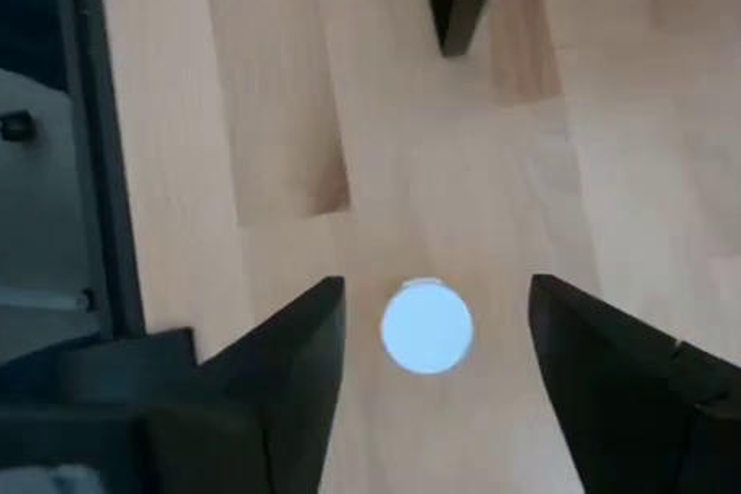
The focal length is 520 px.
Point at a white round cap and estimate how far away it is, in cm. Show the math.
Pixel: (425, 323)
Edge pixels: (393, 295), (458, 360)
Apparent span = sqrt((458 - 393)^2 + (360 - 295)^2) = 92 px
True span: about 2.6 cm
Depth = focal length * true span / apparent span = 520 * 2.6 / 92 = 14.7 cm
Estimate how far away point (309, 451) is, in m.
0.076
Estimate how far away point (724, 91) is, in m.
0.212
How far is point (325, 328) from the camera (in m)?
0.083
